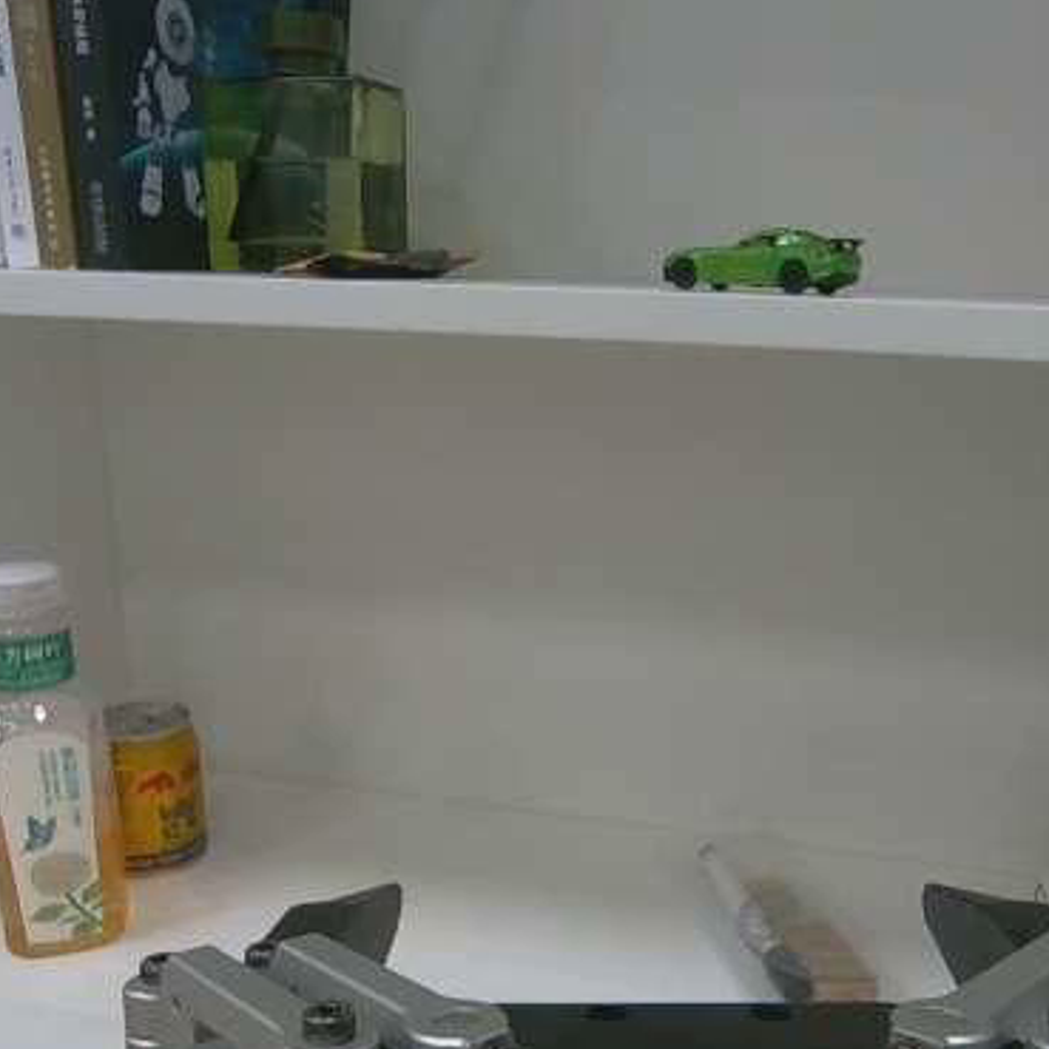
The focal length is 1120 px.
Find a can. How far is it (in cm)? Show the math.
Location: (154, 783)
Edge pixels: (148, 703), (168, 864)
Size in the image = sqrt((168 - 148)^2 + (864 - 703)^2) = 162 px
True size ≈ 9.7 cm
Depth = focal length * true size / size in the image = 1120 * 9.7 / 162 = 67.1 cm
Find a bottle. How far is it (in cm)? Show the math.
Location: (46, 760)
Edge pixels: (13, 561), (72, 952)
Size in the image = sqrt((72 - 13)^2 + (952 - 561)^2) = 395 px
True size ≈ 20.8 cm
Depth = focal length * true size / size in the image = 1120 * 20.8 / 395 = 59.0 cm
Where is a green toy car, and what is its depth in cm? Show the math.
Location: (763, 260)
Edge pixels: (663, 261), (862, 261)
Size in the image = 862 - 663 = 199 px
True size ≈ 8.2 cm
Depth = focal length * true size / size in the image = 1120 * 8.2 / 199 = 46.2 cm
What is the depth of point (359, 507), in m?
0.723
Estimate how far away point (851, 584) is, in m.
0.665
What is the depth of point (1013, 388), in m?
0.611
